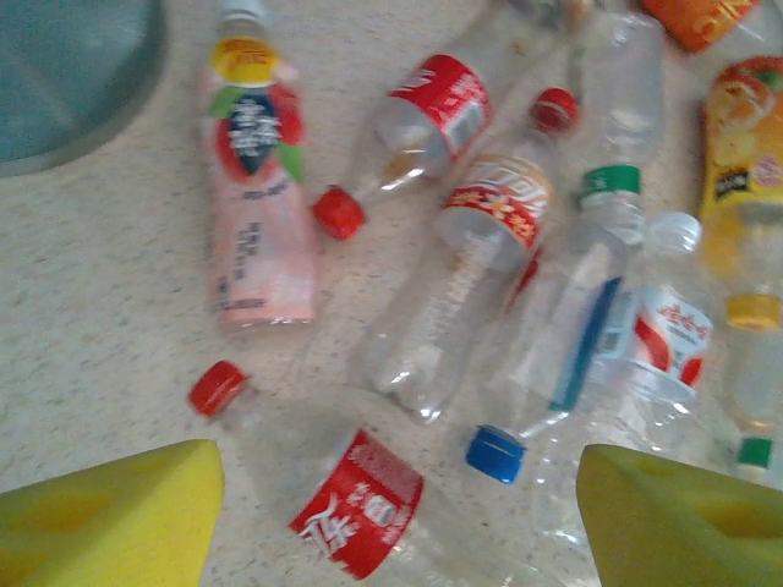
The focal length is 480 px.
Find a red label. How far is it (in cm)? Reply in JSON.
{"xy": [360, 513], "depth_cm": 22.3}
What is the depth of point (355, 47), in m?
0.356
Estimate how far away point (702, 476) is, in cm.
7.4
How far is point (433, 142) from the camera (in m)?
0.290
